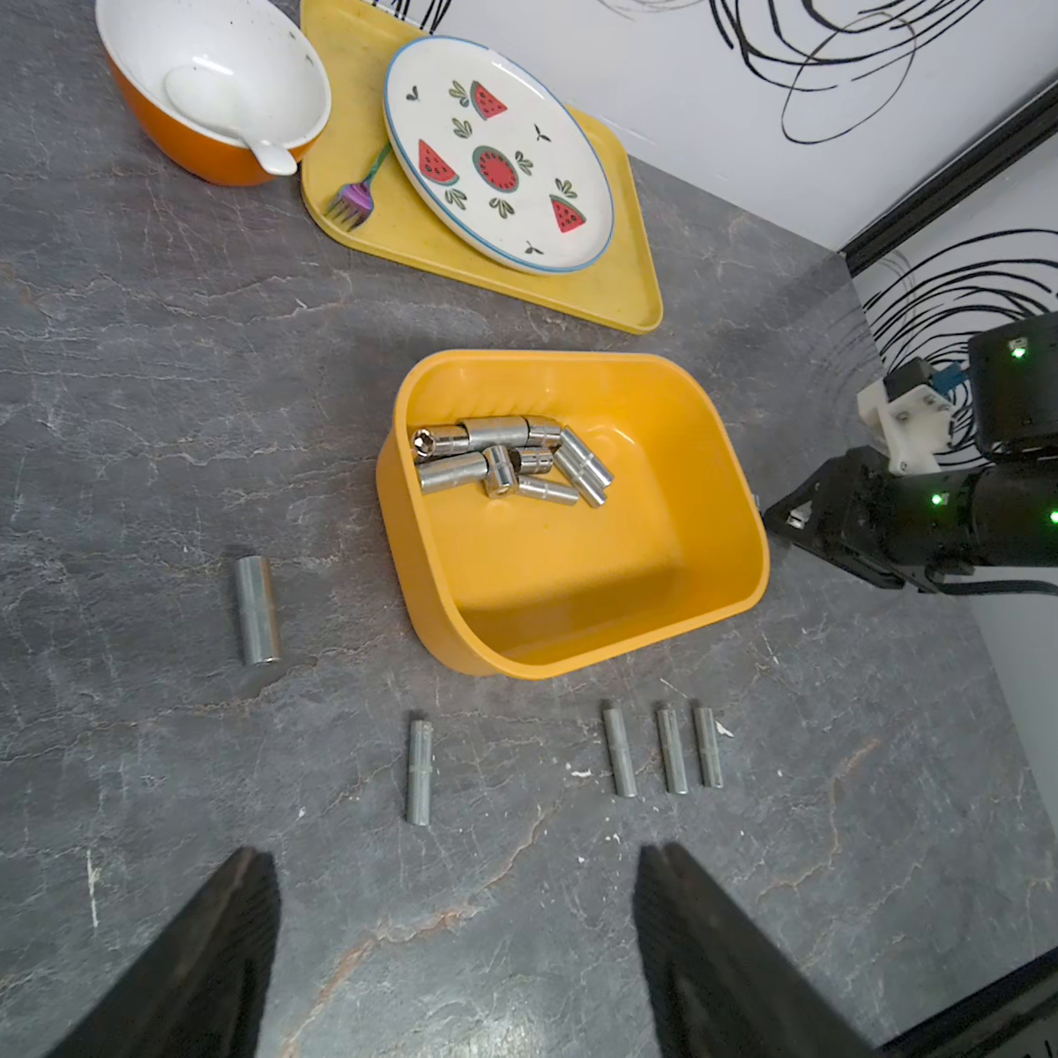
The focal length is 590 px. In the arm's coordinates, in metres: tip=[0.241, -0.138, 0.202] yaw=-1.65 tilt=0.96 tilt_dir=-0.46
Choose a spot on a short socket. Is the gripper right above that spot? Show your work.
Short socket: at (451, 472)
Going straight down, the gripper lands at: (244, 828)
Offset right in the image ~ 0.090 m
Offset up in the image ~ 0.176 m
Image right, in the arm's axes = (cos(yaw), sin(yaw)) = (cos(-1.65), sin(-1.65)) = (-0.079, -0.997)
Image up, in the arm's axes = (-sin(yaw), cos(yaw)) = (0.997, -0.079)
Move = offset right * image right + offset up * image up = 0.090 * (-0.079, -0.997) + 0.176 * (0.997, -0.079) = (0.168, -0.104) m
New position = tip + move = (0.241, -0.138) + (0.168, -0.104) = (0.409, -0.242) m
Distance to move = sqrt(0.168**2 + (-0.104)**2) = 0.198 m
Lined up (within 0.02 m)? 0.198 >= 0.02, so no
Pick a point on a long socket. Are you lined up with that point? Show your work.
Long socket: at (610, 711)
Going straight down, the gripper lands at: (244, 828)
Offset right in the image ~ 0.202 m
Offset up in the image ~ 0.056 m
Image right, in the arm's axes = (cos(yaw), sin(yaw)) = (cos(-1.65), sin(-1.65)) = (-0.079, -0.997)
Image up, in the arm's axes = (-sin(yaw), cos(yaw)) = (0.997, -0.079)
Move = offset right * image right + offset up * image up = 0.202 * (-0.079, -0.997) + 0.056 * (0.997, -0.079) = (0.040, -0.206) m
New position = tip + move = (0.241, -0.138) + (0.040, -0.206) = (0.281, -0.344) m
Distance to move = sqrt(0.040**2 + (-0.206)**2) = 0.210 m
Lined up (within 0.02 m)? 0.210 >= 0.02, so no
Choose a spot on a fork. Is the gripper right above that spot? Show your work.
Fork: at (351, 207)
Going straight down, the gripper lands at: (244, 828)
Offset right in the image ~ 0.021 m
Offset up in the image ~ 0.348 m
Image right, in the arm's axes = (cos(yaw), sin(yaw)) = (cos(-1.65), sin(-1.65)) = (-0.079, -0.997)
Image up, in the arm's axes = (-sin(yaw), cos(yaw)) = (0.997, -0.079)
Move = offset right * image right + offset up * image up = 0.021 * (-0.079, -0.997) + 0.348 * (0.997, -0.079) = (0.345, -0.048) m
New position = tip + move = (0.241, -0.138) + (0.345, -0.048) = (0.586, -0.186) m
Distance to move = sqrt(0.345**2 + (-0.048)**2) = 0.348 m
Lined up (within 0.02 m)? 0.348 >= 0.02, so no
